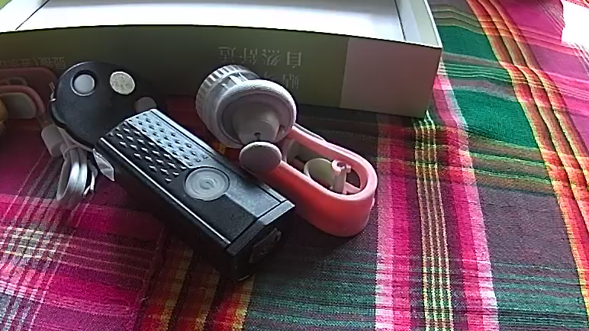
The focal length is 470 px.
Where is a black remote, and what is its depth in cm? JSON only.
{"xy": [230, 216], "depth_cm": 12.8}
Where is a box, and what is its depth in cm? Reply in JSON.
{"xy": [328, 16], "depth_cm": 24.9}
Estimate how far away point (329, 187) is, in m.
0.147
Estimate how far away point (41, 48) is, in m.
0.184
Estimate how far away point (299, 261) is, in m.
0.144
